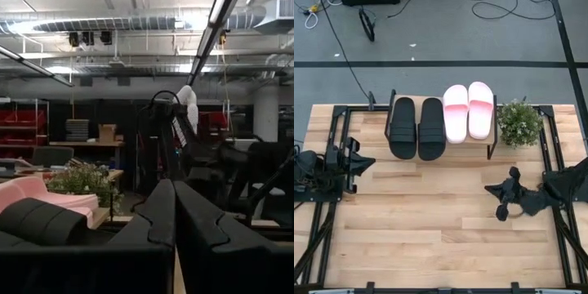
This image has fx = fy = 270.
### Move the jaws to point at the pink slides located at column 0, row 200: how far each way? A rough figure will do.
Left by 233 millimeters; down by 150 millimeters

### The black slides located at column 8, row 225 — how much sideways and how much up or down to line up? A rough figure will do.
Left by 145 millimeters; down by 99 millimeters

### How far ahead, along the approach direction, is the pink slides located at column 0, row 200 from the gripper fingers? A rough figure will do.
Roughly 246 millimeters

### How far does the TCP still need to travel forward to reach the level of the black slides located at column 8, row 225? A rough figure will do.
Roughly 116 millimeters

